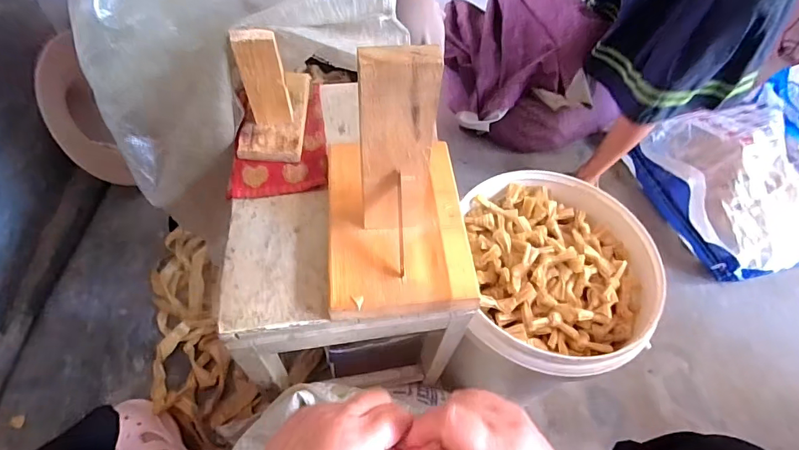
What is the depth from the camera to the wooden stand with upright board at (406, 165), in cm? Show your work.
Edge pixels: (394, 46), (403, 314)
Real size parallel to the image plane ~ 22.8 cm
Size in the image = sqrt((403 - 394)**2 + (314 - 46)**2) = 268 px
Focal length ~ 440 px
Distance = focal length * real size / size in the image = 440 * 22.8 / 268 = 37.4 cm
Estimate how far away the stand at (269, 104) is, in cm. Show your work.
Edge pixels: (268, 29), (276, 161)
Real size parallel to the image plane ~ 15.0 cm
Size in the image = sqrt((276 - 268)**2 + (161 - 29)**2) = 132 px
Distance = focal length * real size / size in the image = 440 * 15.0 / 132 = 50.0 cm
